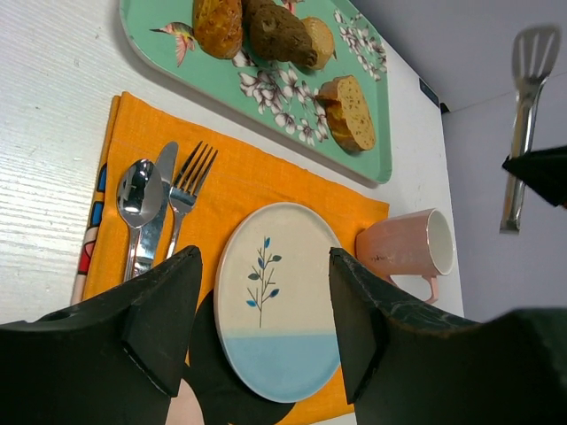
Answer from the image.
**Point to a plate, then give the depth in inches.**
[283, 363], 14.0 inches

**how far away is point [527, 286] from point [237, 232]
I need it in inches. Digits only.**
27.0

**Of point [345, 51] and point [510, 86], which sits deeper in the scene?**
point [510, 86]

